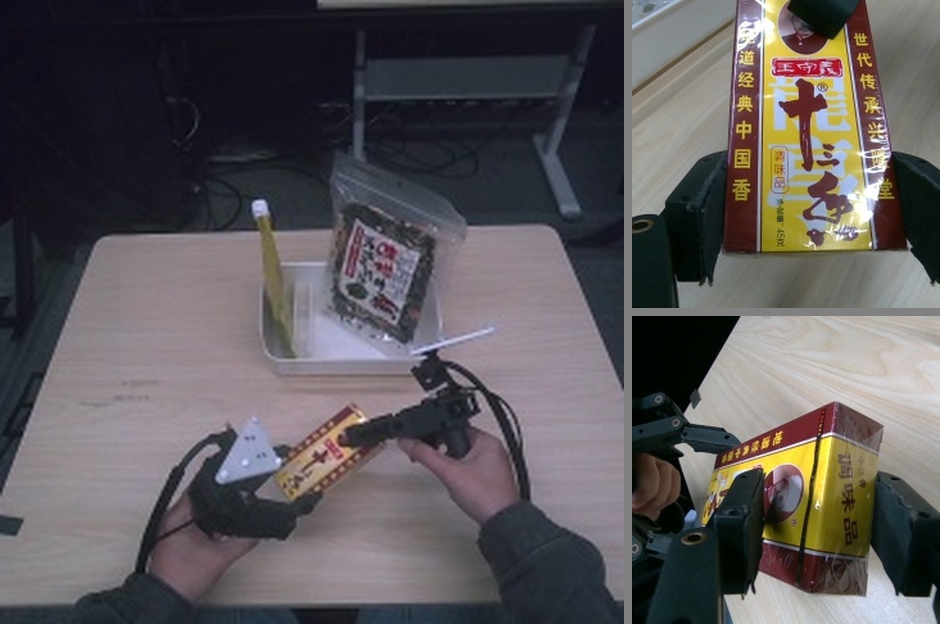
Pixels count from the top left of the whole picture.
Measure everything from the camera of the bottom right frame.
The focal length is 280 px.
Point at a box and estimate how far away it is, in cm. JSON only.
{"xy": [837, 502], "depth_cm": 8.1}
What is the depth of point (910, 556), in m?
0.070
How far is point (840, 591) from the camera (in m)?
0.079
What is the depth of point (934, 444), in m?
0.166
